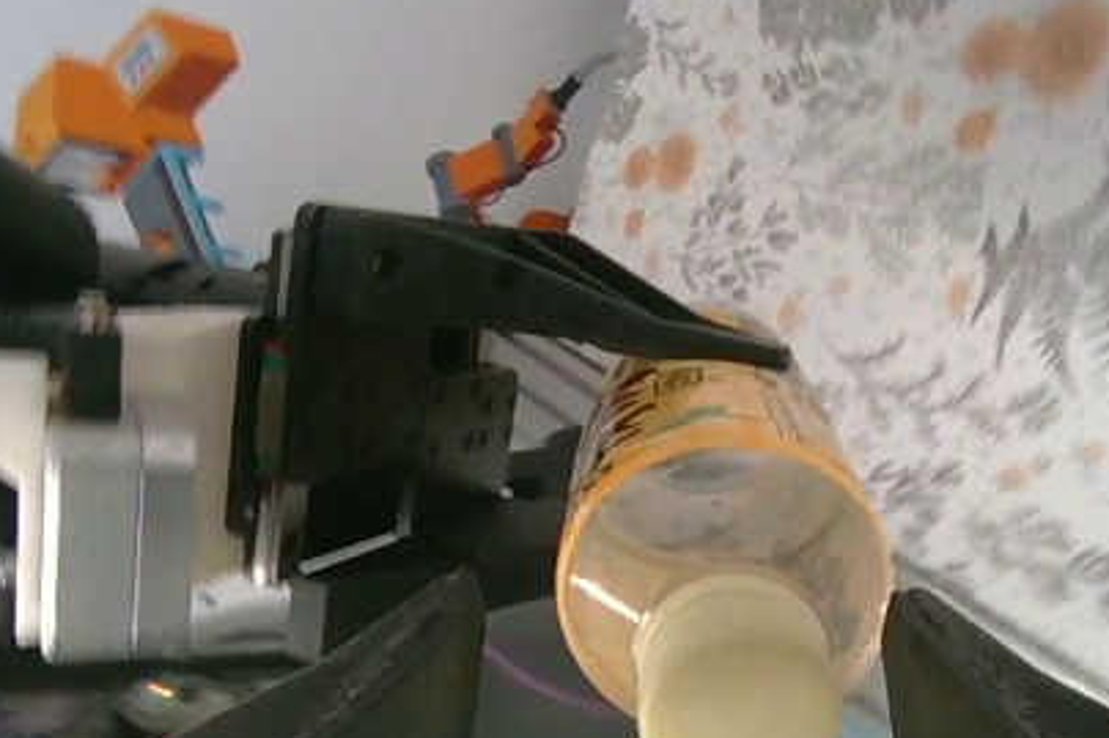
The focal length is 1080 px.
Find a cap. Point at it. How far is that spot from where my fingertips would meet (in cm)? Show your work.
Where the fingertips would meet: at (681, 604), depth ≈ 14.9 cm
Cap: at (734, 673), depth ≈ 15.4 cm
Ahead = object depth - fingertip depth = 15.4 - 14.9 = 0.5 cm
Right of the fingertips ≈ 0.7 cm
Down from the fingertips ≈ 1.1 cm
Total distance = √(ahead² + right² + down²) = √(0.5² + 0.7² + 1.1²) = 1.4 cm
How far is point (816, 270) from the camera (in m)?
0.609
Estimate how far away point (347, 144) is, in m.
0.744
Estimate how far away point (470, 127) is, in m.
0.795
